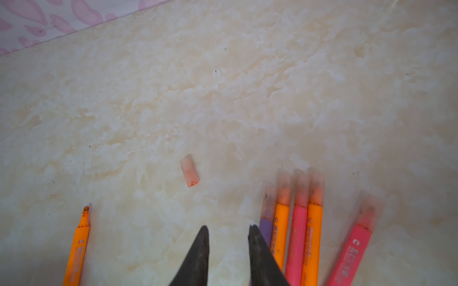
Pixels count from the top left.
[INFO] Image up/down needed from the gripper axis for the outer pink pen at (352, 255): down
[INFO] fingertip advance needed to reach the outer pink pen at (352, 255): 1.3 inches
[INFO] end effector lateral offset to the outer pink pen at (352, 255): 5.0 inches right
